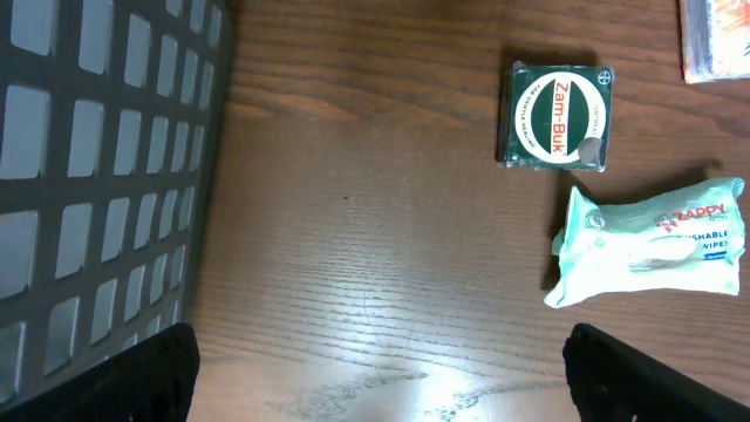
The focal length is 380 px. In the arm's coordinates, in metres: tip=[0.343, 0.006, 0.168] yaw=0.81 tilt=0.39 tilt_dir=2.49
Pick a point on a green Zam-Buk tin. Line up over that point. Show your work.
Green Zam-Buk tin: pixel (556, 103)
Spot straight below the gripper: (386, 241)
Offset right in the picture: about 0.102 m
Offset up in the picture: about 0.092 m
Picture right, in the arm's axes = (cos(yaw), sin(yaw)) = (cos(0.81), sin(0.81)) = (0.689, 0.724)
Picture up, in the arm's axes = (-sin(yaw), cos(yaw)) = (-0.724, 0.689)
Move = offset right * picture right + offset up * picture up = 0.102 * (0.689, 0.724) + 0.092 * (-0.724, 0.689) = (0.004, 0.137) m
New position = tip + move = (0.343, 0.006) + (0.004, 0.137) = (0.347, 0.143) m
Distance to move = sqrt(0.004^2 + 0.137^2) = 0.137 m
Already lined up (within 0.02 m)? 0.137 >= 0.02, so no
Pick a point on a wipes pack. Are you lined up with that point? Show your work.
Wipes pack: pixel (662, 242)
Spot straight below the gripper: (386, 241)
Offset right in the picture: about 0.164 m
Offset up in the picture: about 0.009 m
Picture right, in the arm's axes = (cos(yaw), sin(yaw)) = (cos(0.81), sin(0.81)) = (0.689, 0.724)
Picture up, in the arm's axes = (-sin(yaw), cos(yaw)) = (-0.724, 0.689)
Move = offset right * picture right + offset up * picture up = 0.164 * (0.689, 0.724) + 0.009 * (-0.724, 0.689) = (0.106, 0.125) m
New position = tip + move = (0.343, 0.006) + (0.106, 0.125) = (0.449, 0.131) m
Distance to move = sqrt(0.106^2 + 0.125^2) = 0.164 m
Lined up (within 0.02 m)? 0.164 >= 0.02, so no
